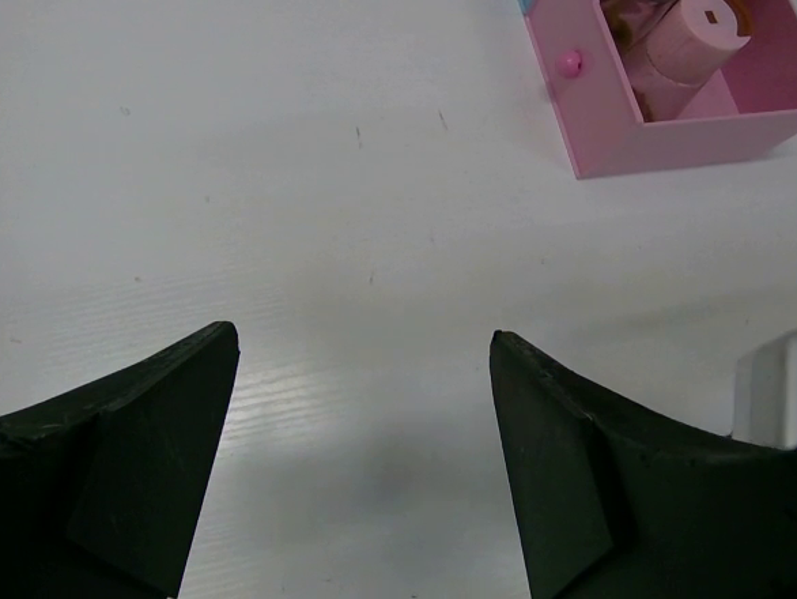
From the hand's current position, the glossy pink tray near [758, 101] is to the right.
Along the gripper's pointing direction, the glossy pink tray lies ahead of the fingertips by two hundred ninety-three millimetres.
